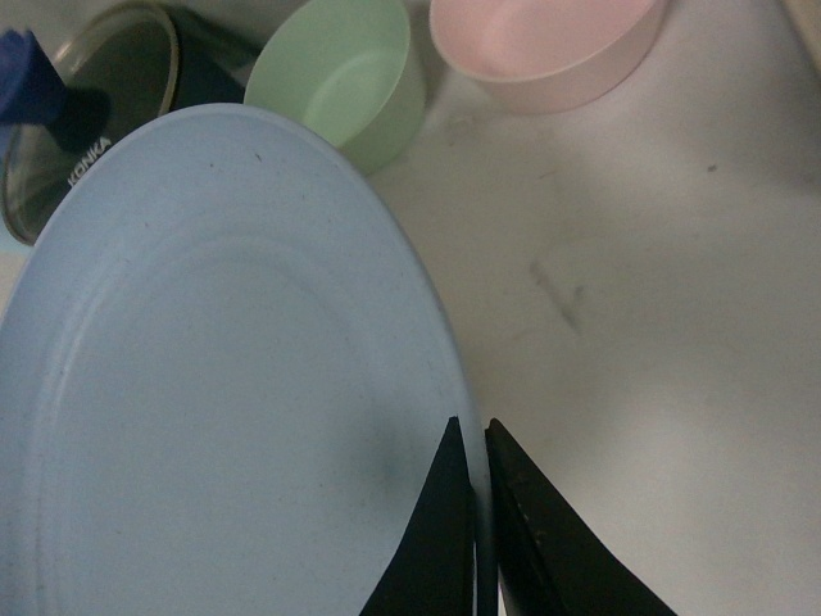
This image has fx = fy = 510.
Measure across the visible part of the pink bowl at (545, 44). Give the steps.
Physical size: about 10.1 cm
Edges: (441, 57), (644, 57)
Size in the image = 644 - 441 = 203 px
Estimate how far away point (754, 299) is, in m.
0.209
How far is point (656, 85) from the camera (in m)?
0.253
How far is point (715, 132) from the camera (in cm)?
23.3
